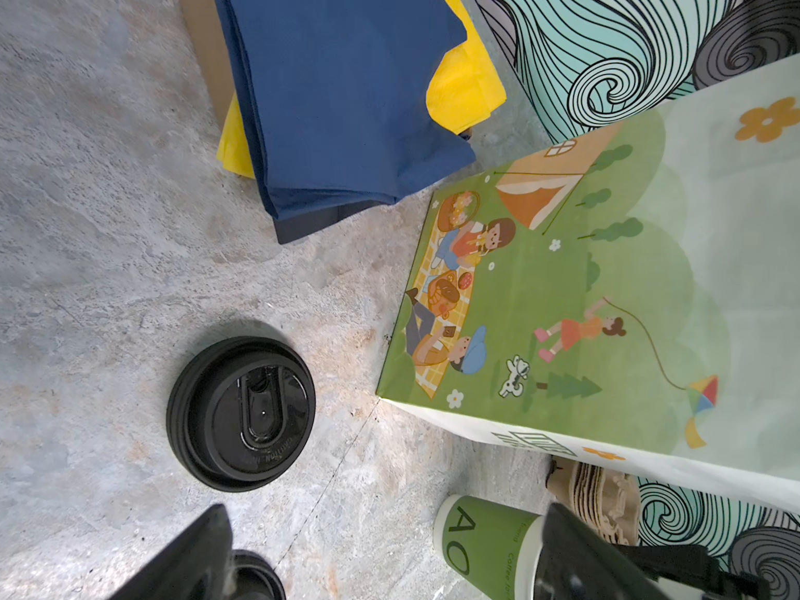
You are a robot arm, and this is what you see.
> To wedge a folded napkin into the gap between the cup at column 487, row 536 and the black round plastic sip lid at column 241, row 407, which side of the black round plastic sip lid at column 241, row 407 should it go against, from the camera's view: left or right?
right
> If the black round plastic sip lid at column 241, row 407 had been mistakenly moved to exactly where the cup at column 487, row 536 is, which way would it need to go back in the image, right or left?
left
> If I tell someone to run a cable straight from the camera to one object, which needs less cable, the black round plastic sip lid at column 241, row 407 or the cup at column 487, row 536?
the black round plastic sip lid
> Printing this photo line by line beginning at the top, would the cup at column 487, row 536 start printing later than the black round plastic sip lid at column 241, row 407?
yes
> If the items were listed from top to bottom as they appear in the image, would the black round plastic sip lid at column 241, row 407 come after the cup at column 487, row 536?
no
